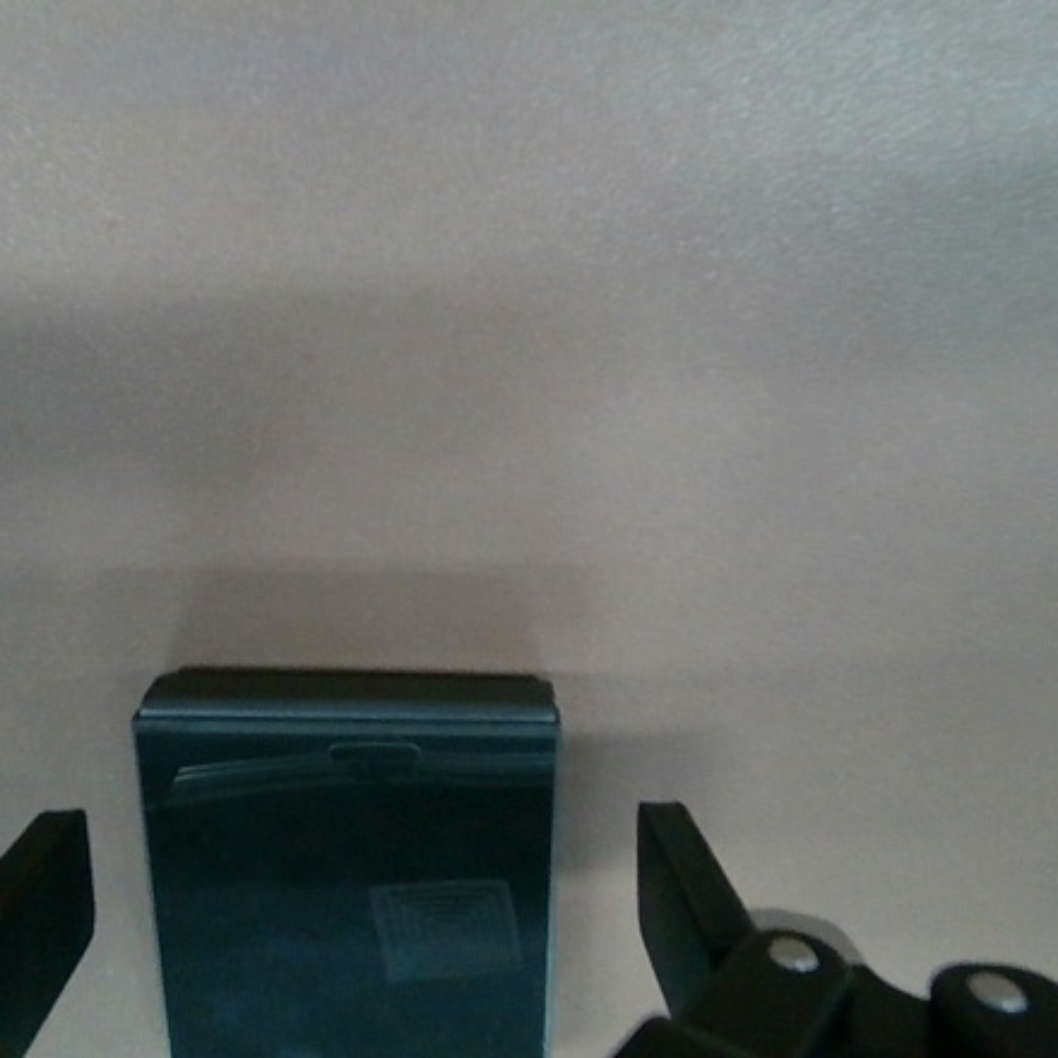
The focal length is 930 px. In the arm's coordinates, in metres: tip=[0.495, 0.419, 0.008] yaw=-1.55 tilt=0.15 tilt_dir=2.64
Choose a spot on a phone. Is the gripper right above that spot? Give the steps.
Phone: at (349, 854)
Where the gripper would land: (364, 823)
Offset right in the picture ≈ -0.002 m
Offset up in the picture ≈ -0.003 m
Picture right, in the arm's axes = (cos(yaw), sin(yaw)) = (cos(-1.55), sin(-1.55)) = (0.021, -1.000)
Picture up, in the arm's axes = (-sin(yaw), cos(yaw)) = (1.000, 0.021)
Move = offset right × picture right + offset up × picture up = -0.002 × (0.021, -1.000) + (-0.003) × (1.000, 0.021) = (-0.003, 0.002) m
Goal = tip + move = (0.495, 0.419) + (-0.003, 0.002) = (0.492, 0.421) m
Length of the move = √((-0.003)² + 0.002²) = 0.004 m
Lined up (within 0.02 m)? 0.004 < 0.02, so yes
